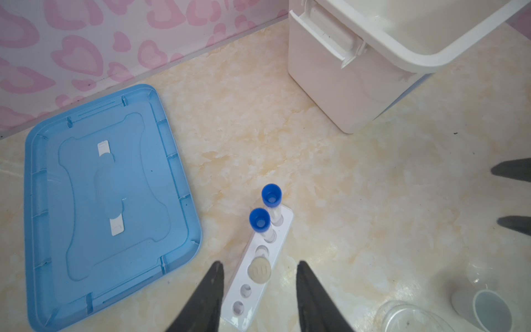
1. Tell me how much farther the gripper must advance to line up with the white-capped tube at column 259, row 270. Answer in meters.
About 0.022 meters.
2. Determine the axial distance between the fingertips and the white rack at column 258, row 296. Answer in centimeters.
About 6.9 centimeters.
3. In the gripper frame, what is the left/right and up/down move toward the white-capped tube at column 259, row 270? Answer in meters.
Right 0.002 meters and down 0.029 meters.
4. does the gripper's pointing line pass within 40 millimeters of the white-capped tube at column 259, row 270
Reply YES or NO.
YES.
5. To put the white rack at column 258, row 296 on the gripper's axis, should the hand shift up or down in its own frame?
Down.
